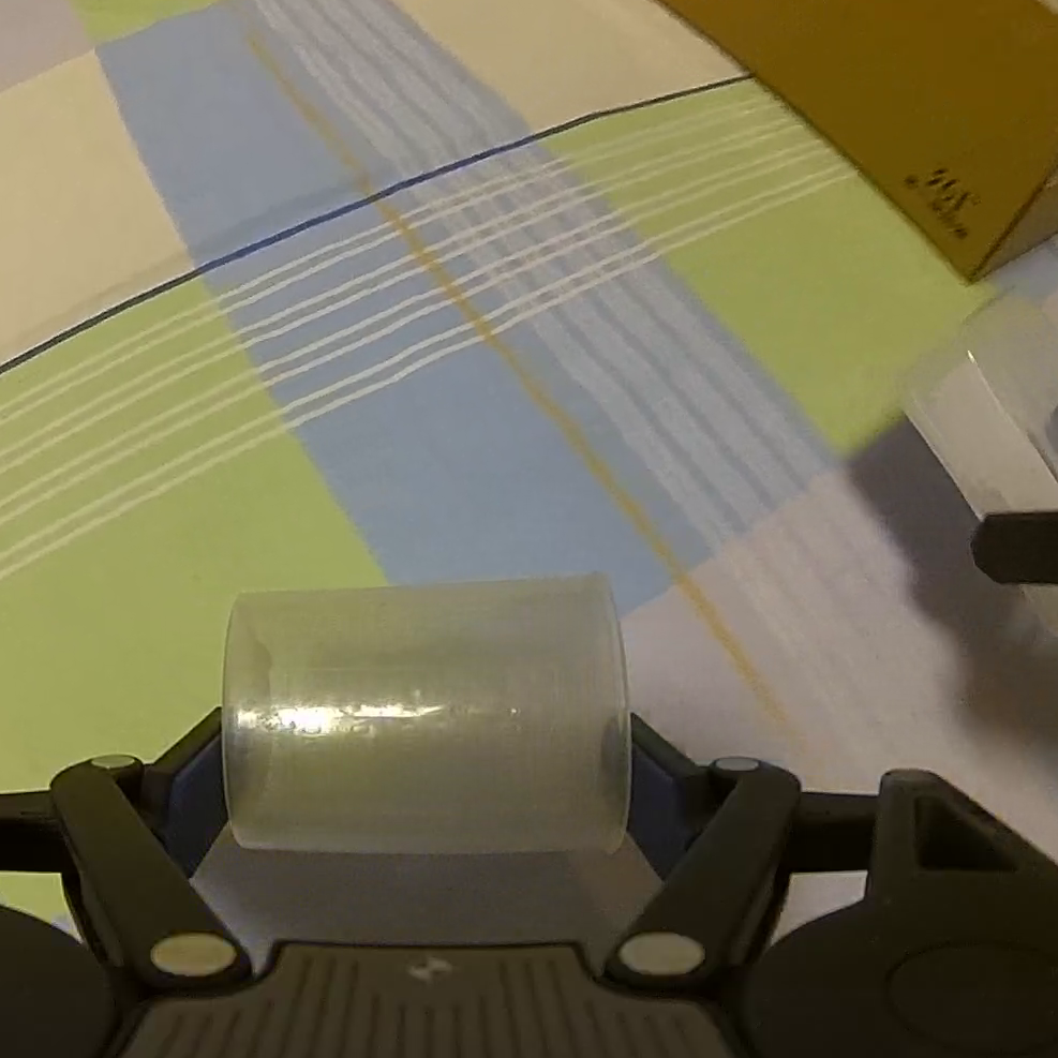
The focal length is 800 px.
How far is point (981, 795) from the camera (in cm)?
19.1
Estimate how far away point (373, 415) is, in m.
0.237
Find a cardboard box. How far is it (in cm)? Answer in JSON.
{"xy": [875, 53], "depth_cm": 25.0}
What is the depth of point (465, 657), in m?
0.133
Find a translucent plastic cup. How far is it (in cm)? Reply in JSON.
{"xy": [426, 706], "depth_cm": 13.0}
